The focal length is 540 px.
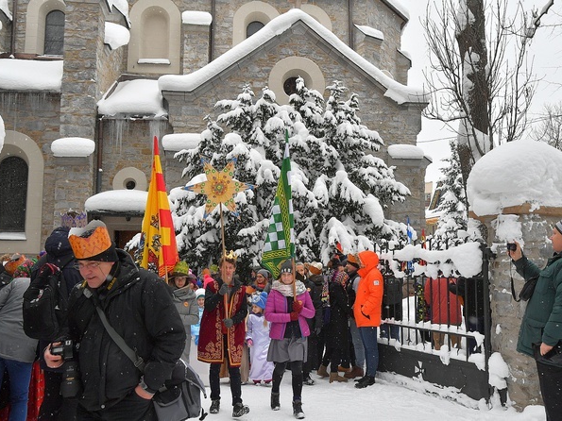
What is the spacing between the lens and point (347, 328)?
8115mm

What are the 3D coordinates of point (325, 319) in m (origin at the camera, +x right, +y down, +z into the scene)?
(0.69, 1.69, 8.36)

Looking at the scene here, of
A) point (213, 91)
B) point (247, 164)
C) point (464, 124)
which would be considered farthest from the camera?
point (213, 91)

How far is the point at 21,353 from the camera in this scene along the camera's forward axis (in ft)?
14.8

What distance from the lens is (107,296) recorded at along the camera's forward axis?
2.93 meters

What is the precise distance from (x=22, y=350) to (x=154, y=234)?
2.33m

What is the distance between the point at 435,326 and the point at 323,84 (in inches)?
398

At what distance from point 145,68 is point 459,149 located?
14400mm

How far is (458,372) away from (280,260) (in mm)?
2529

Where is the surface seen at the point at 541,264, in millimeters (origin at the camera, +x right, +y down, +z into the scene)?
(2679, 558, 5587)

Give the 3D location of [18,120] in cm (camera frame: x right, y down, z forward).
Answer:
(-777, -267, 1588)

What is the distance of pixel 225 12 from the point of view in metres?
21.0

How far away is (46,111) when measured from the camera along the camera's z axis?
1594 cm

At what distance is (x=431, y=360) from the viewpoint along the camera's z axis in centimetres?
686

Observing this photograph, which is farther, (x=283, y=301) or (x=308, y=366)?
(x=308, y=366)

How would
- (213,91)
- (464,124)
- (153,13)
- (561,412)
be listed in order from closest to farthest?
1. (561,412)
2. (464,124)
3. (213,91)
4. (153,13)

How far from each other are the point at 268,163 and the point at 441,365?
21.8ft

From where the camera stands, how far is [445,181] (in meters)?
26.9

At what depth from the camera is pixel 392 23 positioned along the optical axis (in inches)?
927

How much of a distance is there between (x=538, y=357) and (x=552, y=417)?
402 millimetres

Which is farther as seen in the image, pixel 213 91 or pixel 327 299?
pixel 213 91

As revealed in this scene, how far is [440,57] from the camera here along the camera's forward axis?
1029 centimetres

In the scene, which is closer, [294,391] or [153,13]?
[294,391]
